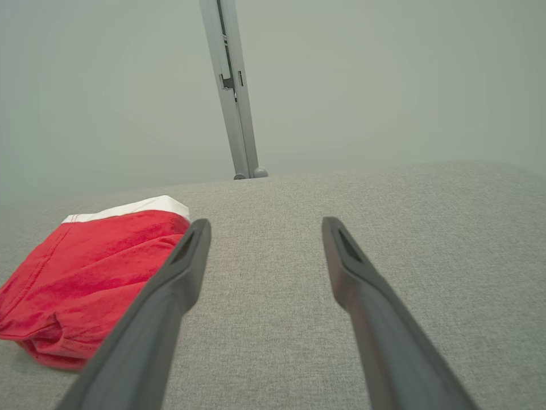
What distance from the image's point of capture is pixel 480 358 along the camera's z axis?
0.200 meters

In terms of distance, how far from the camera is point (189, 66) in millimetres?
660

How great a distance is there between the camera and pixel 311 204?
38.0cm

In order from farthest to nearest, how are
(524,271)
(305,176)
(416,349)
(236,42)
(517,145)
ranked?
(517,145) → (236,42) → (305,176) → (524,271) → (416,349)

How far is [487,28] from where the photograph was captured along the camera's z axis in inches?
23.89

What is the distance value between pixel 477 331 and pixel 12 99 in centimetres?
105.5

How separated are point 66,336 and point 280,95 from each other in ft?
2.123

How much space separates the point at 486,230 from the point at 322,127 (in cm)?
49.5

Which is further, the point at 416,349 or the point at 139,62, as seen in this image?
the point at 139,62

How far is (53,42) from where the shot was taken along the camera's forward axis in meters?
0.631

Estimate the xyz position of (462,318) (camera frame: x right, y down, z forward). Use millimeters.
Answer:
(147, 88, 225)

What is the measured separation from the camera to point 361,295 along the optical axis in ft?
0.257

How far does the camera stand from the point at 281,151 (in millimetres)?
774

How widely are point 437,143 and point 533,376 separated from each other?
0.668 metres

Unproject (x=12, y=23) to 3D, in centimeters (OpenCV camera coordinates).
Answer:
(-61.9, -43.4, 60.6)

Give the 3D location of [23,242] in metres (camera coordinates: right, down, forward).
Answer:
(-0.358, 0.054, 0.376)

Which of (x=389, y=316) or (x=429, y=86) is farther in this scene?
(x=429, y=86)

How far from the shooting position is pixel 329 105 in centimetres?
70.6

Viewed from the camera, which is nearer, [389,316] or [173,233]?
[389,316]

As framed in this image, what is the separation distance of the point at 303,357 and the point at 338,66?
2.093 ft

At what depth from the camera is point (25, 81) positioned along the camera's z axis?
67.5 cm

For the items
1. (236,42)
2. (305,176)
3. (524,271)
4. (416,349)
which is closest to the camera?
(416,349)

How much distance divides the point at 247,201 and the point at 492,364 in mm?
302
